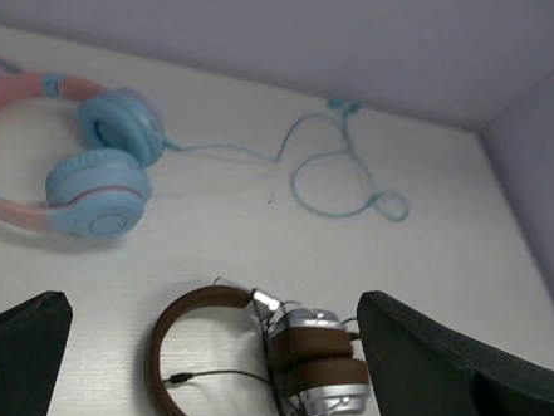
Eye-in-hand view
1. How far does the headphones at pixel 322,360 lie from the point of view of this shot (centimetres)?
It's about 41.5 cm away.
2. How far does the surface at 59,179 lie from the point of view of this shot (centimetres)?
It's about 39.4 cm away.
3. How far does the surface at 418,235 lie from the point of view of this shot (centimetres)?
It's about 67.4 cm away.
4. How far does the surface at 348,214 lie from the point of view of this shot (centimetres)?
It's about 62.9 cm away.
